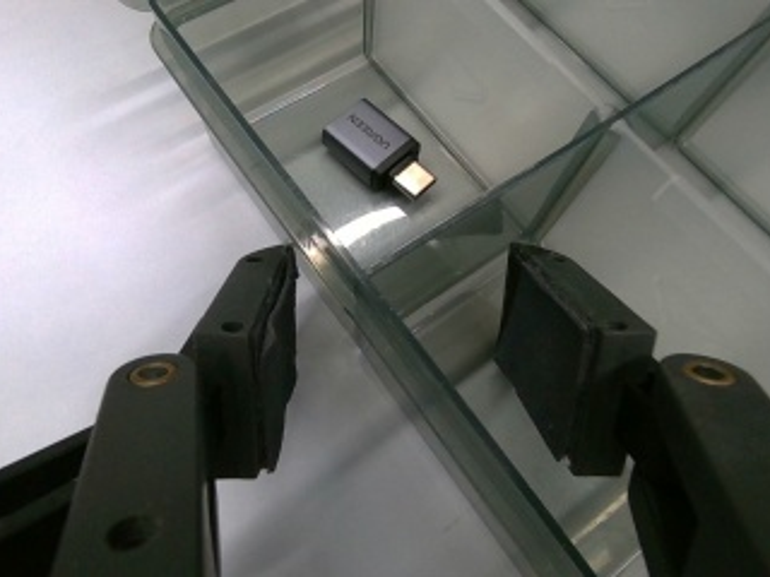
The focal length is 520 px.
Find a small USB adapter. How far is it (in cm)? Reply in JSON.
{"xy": [374, 147], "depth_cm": 11.8}
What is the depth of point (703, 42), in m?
0.110
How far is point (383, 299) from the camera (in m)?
0.062
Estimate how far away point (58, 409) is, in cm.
10.2
